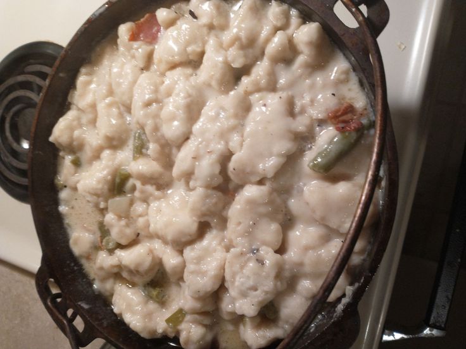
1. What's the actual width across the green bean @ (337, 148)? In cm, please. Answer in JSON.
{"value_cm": 1.5}
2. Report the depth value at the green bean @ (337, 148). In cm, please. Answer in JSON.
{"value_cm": 50.6}
